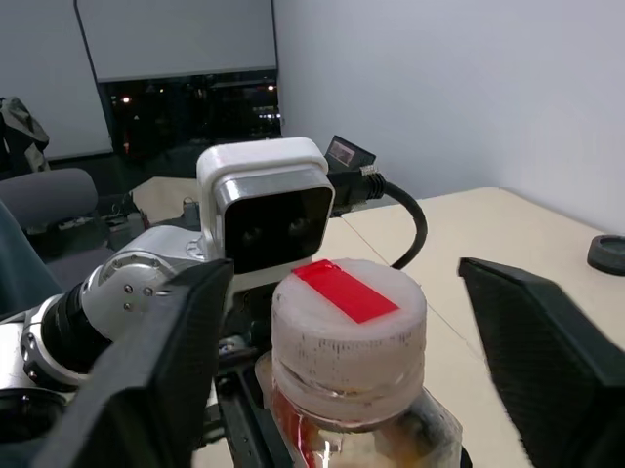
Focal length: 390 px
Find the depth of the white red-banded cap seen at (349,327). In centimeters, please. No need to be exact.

It's about 9 centimeters away.

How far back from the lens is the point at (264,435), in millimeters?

116 millimeters or so.

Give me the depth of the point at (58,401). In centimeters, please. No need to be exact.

Estimated at 26 centimeters.

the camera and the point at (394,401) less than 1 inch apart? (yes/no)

no

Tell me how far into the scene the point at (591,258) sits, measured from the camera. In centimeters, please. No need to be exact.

Its depth is about 54 centimeters.

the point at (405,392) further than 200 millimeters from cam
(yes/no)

no

